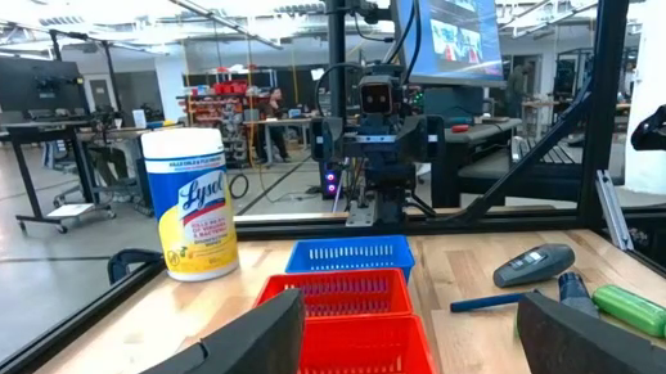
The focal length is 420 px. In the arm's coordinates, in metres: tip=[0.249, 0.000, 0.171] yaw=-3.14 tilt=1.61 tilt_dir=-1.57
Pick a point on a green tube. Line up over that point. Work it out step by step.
Green tube: pixel (643, 314)
Spot straight below the gripper: below the picture
Error right in the picture ≈ 0.228 m
Error up in the picture ≈ 0.239 m
Picture right, in the arm's axes = (cos(yaw), sin(yaw)) = (cos(-3.14), sin(-3.14)) = (-1.000, -0.002)
Picture up, in the arm's axes = (-sin(yaw), cos(yaw)) = (0.002, -1.000)
Move = error right × picture right + error up × picture up = 0.228 × (-1.000, -0.002) + 0.239 × (0.002, -1.000) = (-0.228, -0.239) m
Goal = tip + move = (0.249, 0.000) + (-0.228, -0.239) = (0.021, -0.239) m
Length of the move = √((-0.228)² + (-0.239)²) = 0.330 m
Lined up before the move (within 0.02 m)? 0.330 ≥ 0.02, so no
